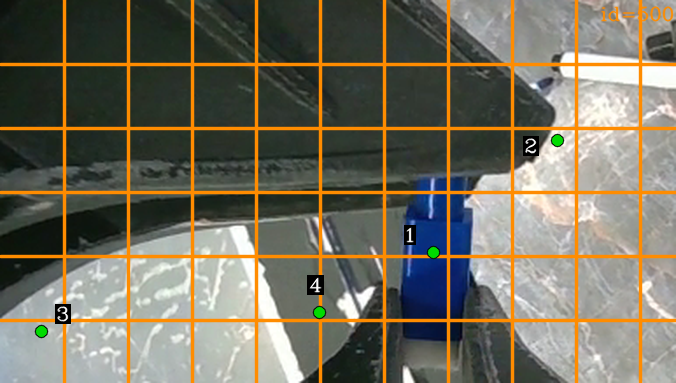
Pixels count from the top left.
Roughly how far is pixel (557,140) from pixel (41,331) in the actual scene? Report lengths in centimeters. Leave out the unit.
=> 43.7
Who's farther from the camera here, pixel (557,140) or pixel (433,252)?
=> pixel (557,140)
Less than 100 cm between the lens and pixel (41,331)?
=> Yes.
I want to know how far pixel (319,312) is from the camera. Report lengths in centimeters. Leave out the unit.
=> 38.9
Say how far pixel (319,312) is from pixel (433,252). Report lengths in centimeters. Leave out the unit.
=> 25.9
